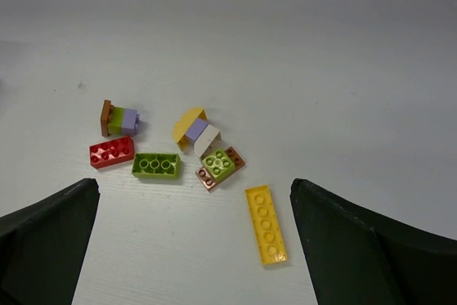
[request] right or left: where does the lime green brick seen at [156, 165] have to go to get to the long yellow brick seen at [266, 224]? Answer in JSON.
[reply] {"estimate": "right"}
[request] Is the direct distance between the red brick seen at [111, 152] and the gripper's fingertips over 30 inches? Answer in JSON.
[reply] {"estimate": false}
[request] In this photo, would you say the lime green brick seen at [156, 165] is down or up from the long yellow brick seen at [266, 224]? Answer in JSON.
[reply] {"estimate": "up"}
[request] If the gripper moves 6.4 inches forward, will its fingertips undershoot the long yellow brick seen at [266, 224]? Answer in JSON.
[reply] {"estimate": false}
